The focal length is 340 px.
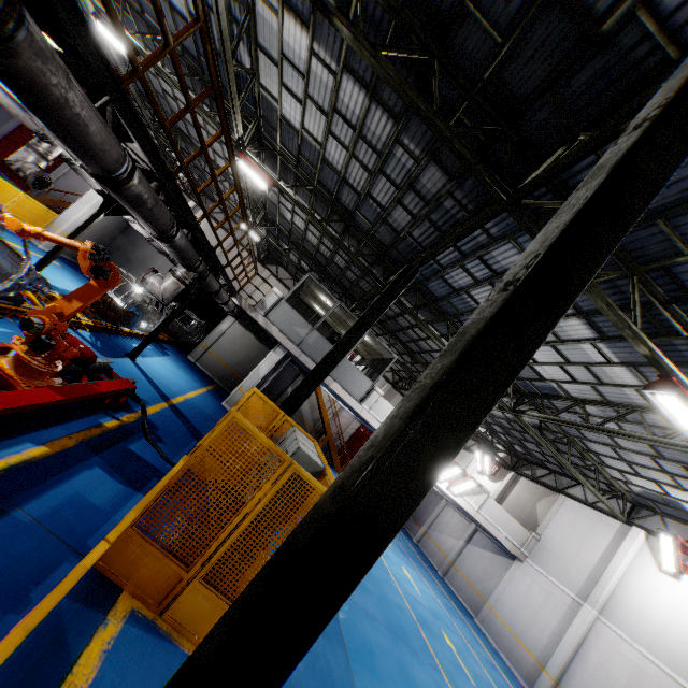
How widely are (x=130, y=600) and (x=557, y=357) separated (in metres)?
12.2

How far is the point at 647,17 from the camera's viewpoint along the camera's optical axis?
4.21 meters

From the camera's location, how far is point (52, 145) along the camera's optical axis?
8.52 m

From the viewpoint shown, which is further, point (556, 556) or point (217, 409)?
point (556, 556)

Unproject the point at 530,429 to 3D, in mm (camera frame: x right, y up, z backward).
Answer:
(8018, -3674, -14789)

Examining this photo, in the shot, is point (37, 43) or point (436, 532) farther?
point (436, 532)

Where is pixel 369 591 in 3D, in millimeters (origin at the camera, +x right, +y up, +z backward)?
(711, -6978, -9688)

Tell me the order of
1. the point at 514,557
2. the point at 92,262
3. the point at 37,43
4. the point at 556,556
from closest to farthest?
the point at 37,43 → the point at 92,262 → the point at 556,556 → the point at 514,557

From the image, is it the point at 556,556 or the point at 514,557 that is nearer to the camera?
the point at 556,556

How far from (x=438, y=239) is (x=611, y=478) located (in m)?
13.8

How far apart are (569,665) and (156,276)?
20083 mm

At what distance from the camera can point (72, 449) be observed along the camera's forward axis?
17.2 ft

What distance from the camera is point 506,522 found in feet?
58.4

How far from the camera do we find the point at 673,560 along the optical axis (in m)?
12.8

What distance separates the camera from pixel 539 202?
6.55m

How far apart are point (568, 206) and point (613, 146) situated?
0.90m

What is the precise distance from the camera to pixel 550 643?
14.4 meters

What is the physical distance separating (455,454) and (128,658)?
3746mm

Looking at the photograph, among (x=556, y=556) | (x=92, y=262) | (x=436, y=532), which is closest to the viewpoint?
(x=92, y=262)

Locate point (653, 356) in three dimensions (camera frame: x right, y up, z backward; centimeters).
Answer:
(612, -24, -681)

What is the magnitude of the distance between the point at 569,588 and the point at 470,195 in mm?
17514

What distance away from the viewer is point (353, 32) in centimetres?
598

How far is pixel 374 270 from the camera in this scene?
1605cm
